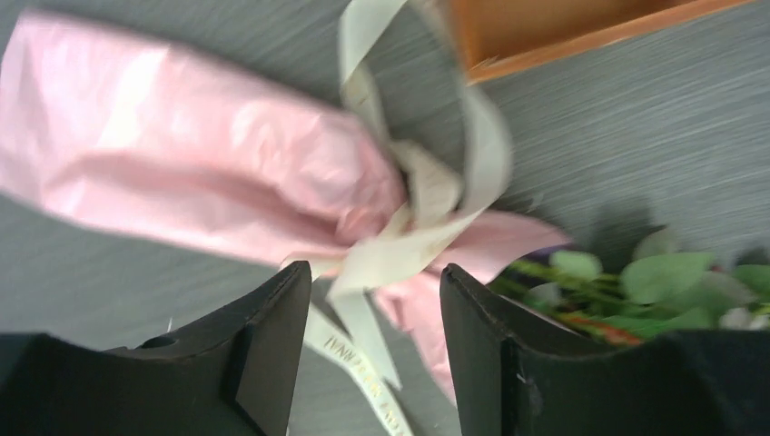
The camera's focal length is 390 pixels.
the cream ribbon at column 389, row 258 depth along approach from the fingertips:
1.3 inches
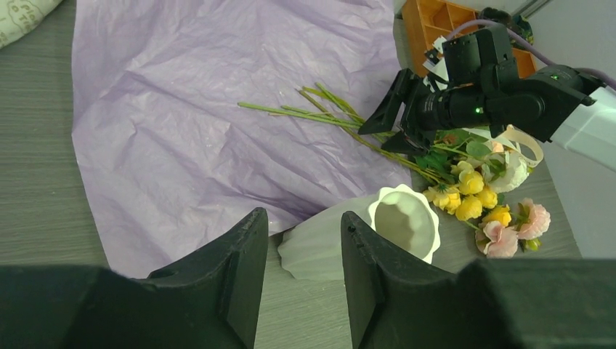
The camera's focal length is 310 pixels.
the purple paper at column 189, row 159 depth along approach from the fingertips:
8.6 inches
